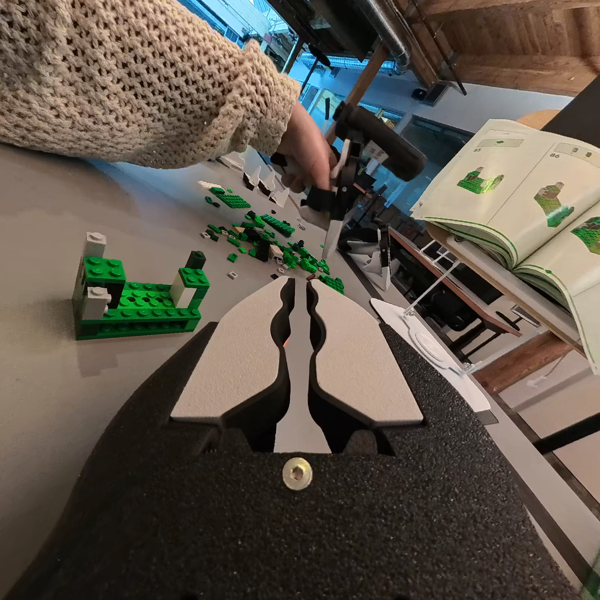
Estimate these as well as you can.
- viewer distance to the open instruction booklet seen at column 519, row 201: 12 in
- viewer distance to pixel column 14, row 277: 6 in
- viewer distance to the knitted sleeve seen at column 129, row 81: 8 in
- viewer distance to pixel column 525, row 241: 12 in
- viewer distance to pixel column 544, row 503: 12 in
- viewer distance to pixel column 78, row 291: 5 in
